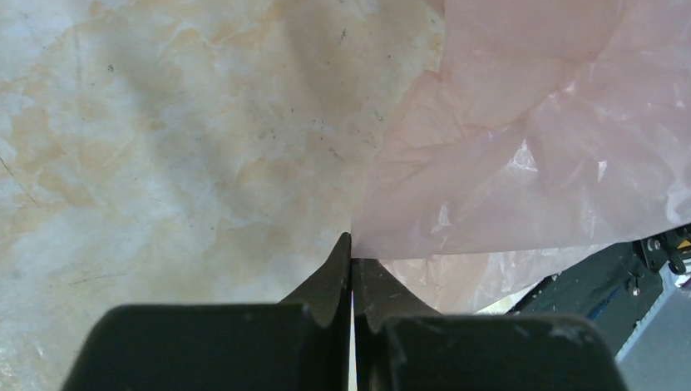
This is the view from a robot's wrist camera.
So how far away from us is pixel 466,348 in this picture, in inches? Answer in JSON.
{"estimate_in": 1.2}

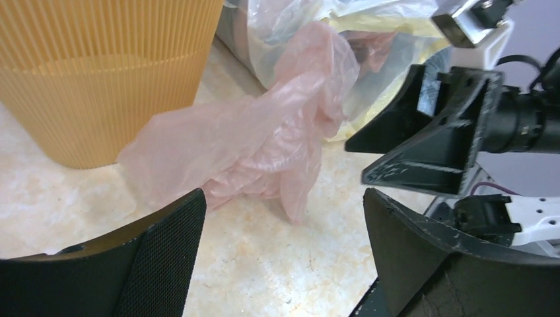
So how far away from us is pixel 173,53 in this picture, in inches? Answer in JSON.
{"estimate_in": 10.8}

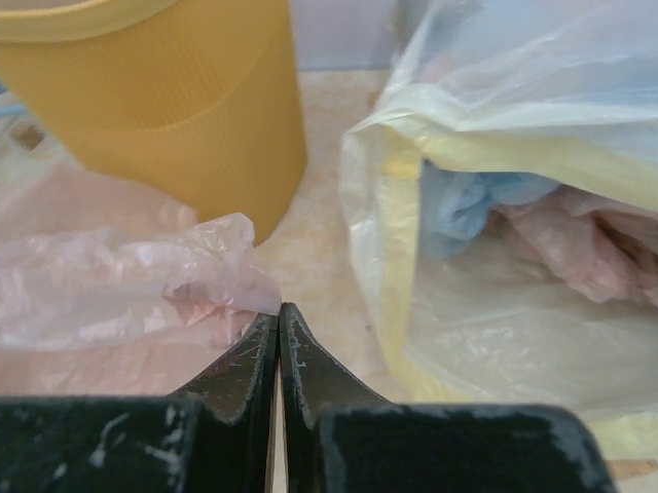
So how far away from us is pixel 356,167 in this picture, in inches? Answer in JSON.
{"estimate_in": 11.6}

